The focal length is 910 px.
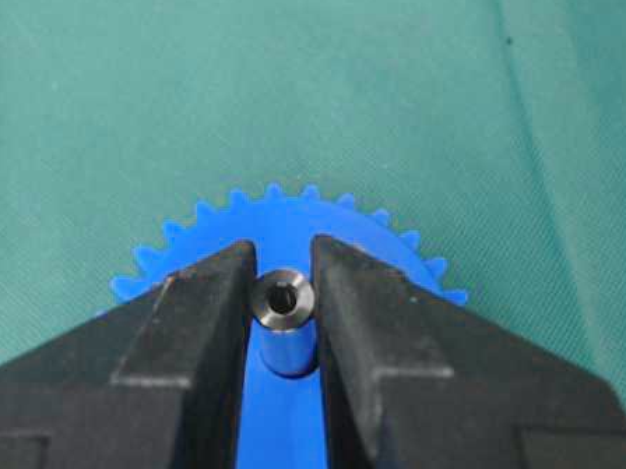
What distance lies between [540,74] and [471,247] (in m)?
0.059

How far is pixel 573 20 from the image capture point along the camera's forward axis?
0.879 feet

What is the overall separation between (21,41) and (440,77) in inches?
4.73

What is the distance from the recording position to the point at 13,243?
23.0 cm

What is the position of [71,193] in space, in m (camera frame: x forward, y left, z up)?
(0.236, 0.063, 0.011)

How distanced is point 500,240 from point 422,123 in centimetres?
4.0

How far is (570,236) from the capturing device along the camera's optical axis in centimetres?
24.0

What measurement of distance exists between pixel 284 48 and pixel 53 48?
66 millimetres

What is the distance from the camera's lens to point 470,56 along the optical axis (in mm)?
262

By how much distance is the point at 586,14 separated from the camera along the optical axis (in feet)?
0.882

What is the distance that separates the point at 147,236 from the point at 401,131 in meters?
0.075

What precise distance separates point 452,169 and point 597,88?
0.166 ft

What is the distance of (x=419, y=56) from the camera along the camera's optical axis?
26.1 cm

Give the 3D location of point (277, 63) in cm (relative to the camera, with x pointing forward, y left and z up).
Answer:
(25.7, 1.0, 4.8)

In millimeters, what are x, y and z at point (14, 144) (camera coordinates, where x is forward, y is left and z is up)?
(242, 80, 24)

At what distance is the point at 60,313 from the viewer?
22.2 centimetres

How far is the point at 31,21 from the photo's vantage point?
0.853ft

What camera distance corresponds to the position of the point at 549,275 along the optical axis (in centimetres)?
23.5
